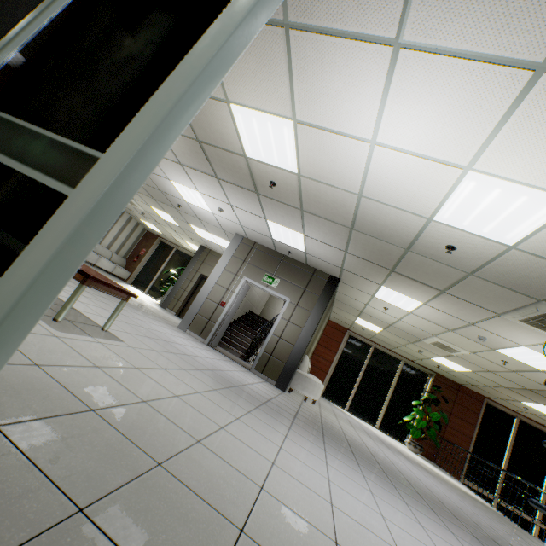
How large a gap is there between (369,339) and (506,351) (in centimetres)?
657

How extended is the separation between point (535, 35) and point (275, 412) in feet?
14.9

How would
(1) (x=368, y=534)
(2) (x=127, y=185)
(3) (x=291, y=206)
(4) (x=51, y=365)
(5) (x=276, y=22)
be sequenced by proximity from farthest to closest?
(3) (x=291, y=206) → (5) (x=276, y=22) → (1) (x=368, y=534) → (4) (x=51, y=365) → (2) (x=127, y=185)

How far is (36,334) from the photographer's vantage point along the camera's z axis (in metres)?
2.09

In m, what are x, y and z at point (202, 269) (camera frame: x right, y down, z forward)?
(-3.15, -0.17, 12.21)

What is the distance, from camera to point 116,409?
1.68 meters

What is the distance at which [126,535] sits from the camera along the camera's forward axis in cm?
92

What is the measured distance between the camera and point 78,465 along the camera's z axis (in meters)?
1.10

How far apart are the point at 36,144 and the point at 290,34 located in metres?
2.71

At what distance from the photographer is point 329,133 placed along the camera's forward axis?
3.28 metres

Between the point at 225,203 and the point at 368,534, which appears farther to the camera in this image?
the point at 225,203

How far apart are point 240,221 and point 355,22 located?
18.1 feet

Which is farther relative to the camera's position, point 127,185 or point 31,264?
point 127,185

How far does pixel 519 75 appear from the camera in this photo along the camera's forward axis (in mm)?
1974

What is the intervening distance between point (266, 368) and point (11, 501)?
6470 mm

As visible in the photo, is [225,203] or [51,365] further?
[225,203]

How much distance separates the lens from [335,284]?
24.5ft

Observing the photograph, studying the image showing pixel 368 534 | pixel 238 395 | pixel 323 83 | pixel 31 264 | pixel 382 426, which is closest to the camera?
pixel 31 264

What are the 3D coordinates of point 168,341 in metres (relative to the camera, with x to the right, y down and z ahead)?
(-1.86, 1.22, 4.85)

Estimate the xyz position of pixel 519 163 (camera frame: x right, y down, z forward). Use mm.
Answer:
(2265, -1005, 2504)

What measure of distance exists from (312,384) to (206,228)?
6173 mm

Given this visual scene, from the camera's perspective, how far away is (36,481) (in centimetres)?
93

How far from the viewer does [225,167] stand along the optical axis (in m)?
5.24
